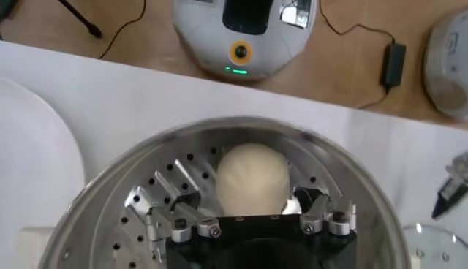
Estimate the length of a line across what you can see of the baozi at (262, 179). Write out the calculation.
Real size ~ 7.5 cm
Edge pixels: (216, 179), (289, 179)
Size in the image = 289 - 216 = 73 px
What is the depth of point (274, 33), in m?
0.911
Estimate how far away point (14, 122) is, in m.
0.345
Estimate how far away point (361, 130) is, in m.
0.439
